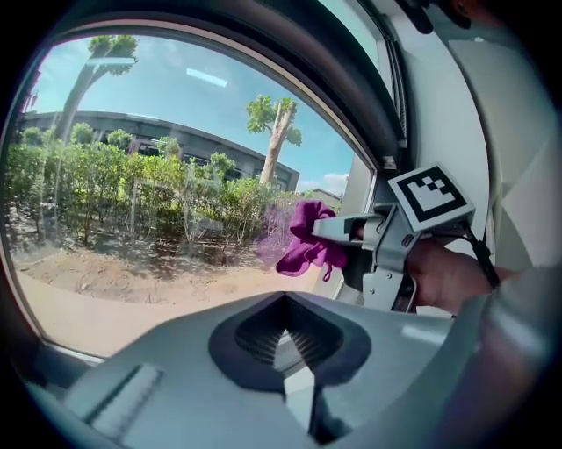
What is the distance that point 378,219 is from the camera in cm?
12.6

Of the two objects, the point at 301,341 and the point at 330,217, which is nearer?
the point at 301,341

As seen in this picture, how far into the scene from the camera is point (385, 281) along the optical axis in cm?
10.7

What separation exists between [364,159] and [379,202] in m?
0.144

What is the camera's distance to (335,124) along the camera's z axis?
24.1cm

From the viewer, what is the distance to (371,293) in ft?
0.377

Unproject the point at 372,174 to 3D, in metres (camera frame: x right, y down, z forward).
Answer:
(0.307, -0.178, 0.385)

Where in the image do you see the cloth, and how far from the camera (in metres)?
(307, 242), 0.205 metres

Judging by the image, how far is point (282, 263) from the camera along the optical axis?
221 millimetres

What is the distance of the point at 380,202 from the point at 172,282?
3.447ft

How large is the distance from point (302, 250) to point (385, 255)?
12.4 cm

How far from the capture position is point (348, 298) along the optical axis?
402 mm

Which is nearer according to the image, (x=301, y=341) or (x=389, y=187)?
(x=301, y=341)

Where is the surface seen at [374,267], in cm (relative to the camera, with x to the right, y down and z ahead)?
(9.7, 4.4, 12.1)

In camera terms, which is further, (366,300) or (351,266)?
(351,266)

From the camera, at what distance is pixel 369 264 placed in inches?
6.33

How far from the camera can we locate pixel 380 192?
366 millimetres

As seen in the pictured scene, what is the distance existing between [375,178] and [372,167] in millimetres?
39
